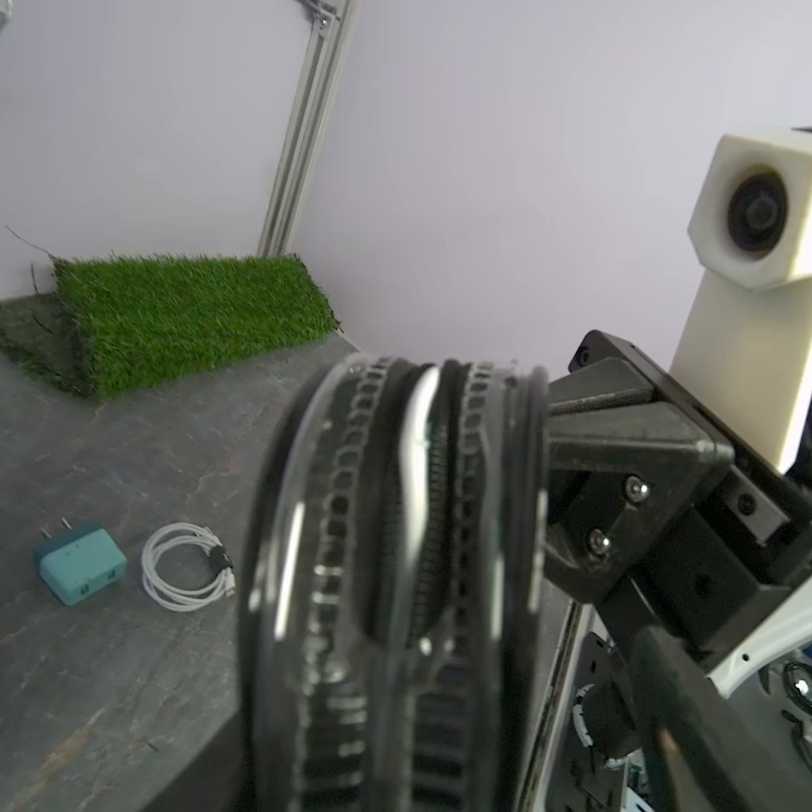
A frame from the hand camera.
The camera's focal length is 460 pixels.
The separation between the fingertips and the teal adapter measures 39 cm.
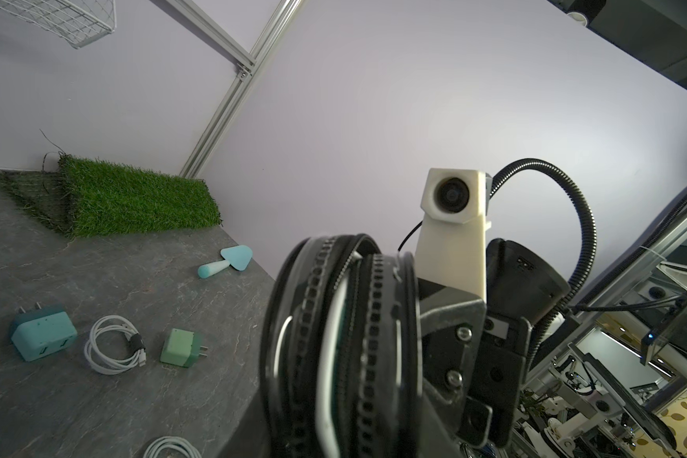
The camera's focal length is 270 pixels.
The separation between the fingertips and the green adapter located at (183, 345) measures 39 cm.
